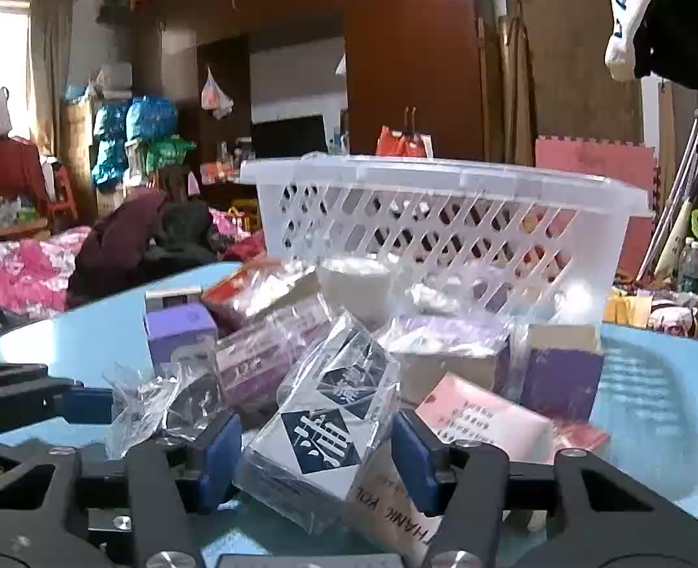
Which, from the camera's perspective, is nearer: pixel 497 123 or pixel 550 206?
pixel 550 206

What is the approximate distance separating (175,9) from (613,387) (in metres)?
3.74

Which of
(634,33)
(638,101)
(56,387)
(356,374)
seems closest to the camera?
(356,374)

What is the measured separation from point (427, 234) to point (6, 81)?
3.95 meters

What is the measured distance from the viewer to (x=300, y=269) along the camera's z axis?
292 millimetres

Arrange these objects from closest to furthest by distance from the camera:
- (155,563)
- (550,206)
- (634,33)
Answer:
(155,563) < (550,206) < (634,33)

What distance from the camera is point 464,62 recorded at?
7.453ft

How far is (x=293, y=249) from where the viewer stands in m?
0.35

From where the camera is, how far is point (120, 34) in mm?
3357

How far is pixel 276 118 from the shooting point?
11.085 feet

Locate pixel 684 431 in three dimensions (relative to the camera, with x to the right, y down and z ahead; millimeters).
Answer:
(202, 84, 229)

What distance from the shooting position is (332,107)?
315.4 cm

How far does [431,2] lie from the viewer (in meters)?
2.25

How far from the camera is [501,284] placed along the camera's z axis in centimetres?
28.1

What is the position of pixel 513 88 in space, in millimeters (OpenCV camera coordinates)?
(944, -1112, 2501)

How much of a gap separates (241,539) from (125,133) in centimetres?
352.7

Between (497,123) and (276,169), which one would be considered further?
(497,123)

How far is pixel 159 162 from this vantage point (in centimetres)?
301.0

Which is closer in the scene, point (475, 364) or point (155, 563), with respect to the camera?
point (155, 563)

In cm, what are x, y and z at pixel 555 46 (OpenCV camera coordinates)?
(123.4, -140.1, 244.1)

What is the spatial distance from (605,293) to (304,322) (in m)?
0.19

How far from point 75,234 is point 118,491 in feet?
7.99

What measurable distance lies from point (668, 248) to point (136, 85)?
12.177 feet
